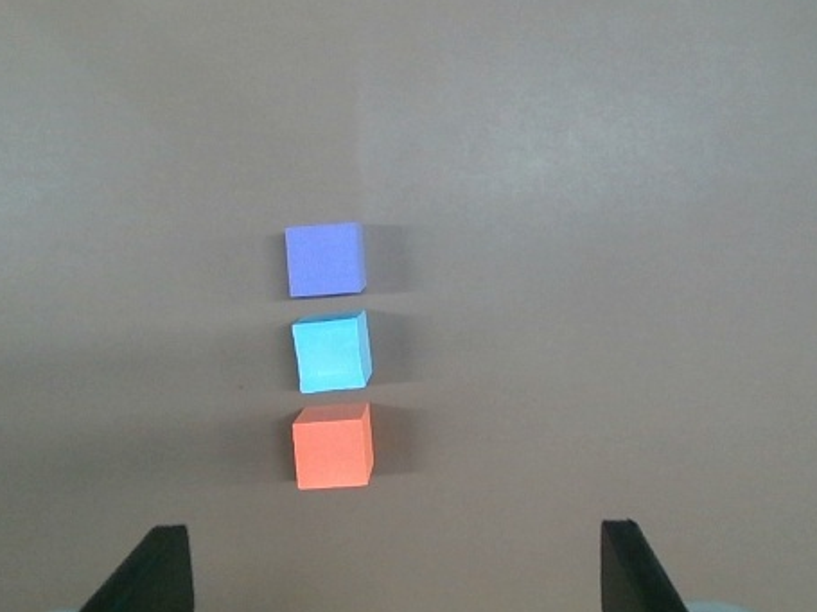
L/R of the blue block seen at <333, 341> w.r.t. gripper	left
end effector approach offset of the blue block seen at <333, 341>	17.2 inches
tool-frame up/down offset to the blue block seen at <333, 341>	down: 1.7 inches
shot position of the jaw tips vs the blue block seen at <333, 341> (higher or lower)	lower
